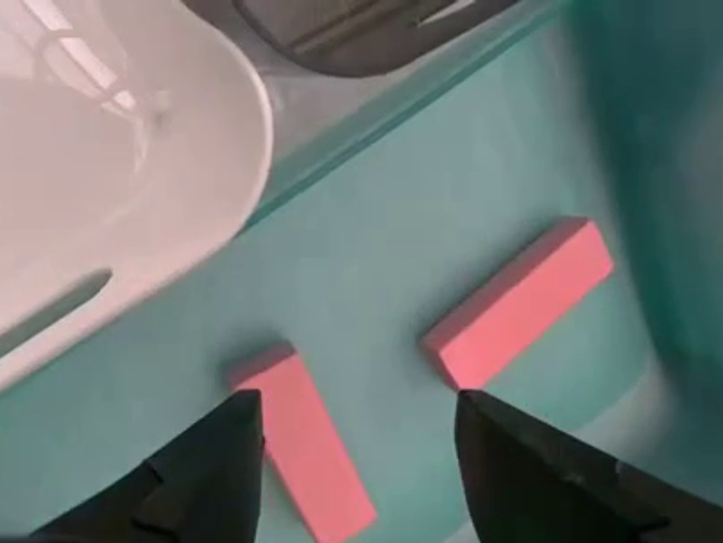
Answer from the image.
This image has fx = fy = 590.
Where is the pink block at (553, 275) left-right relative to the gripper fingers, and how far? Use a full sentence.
Laterally, the pink block at (553, 275) lies away from the gripper tips by 8.0 cm right.
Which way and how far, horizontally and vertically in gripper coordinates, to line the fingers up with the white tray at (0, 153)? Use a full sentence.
To line the gripper up with the white tray at (0, 153) in its own frame, it should move 9.0 cm left and 4.4 cm up.
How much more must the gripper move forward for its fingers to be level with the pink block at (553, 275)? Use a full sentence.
Looking down the gripper's axis, the fingertips are behind the pink block at (553, 275) by 10.4 cm.
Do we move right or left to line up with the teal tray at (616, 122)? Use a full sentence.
The teal tray at (616, 122) is positioned to the gripper's right.
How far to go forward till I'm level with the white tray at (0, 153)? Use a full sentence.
The forward distance from the fingertips along the tool axis to the white tray at (0, 153) is 6.5 cm.
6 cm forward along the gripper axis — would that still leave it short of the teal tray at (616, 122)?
Yes
